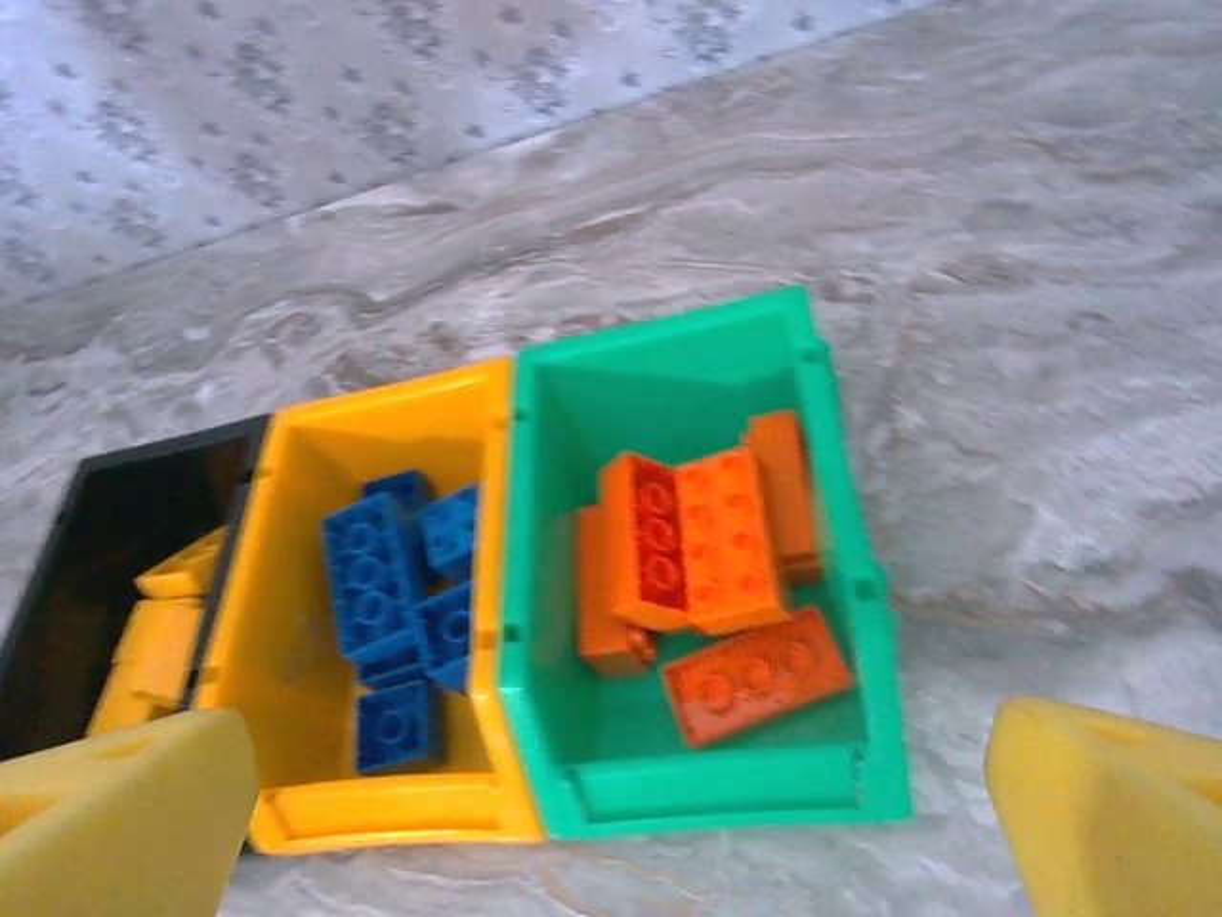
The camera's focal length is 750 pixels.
Question: If the blue brick at (x=396, y=717)'s image x-coordinate (increasing rightward) were mistakenly reported using the orange lego at (x=760, y=673)'s, would the value be too small or too large?
Answer: too large

Question: To drag the blue brick at (x=396, y=717) away from the orange lego at (x=760, y=673), should I pull it rightward in the picture?
Answer: no

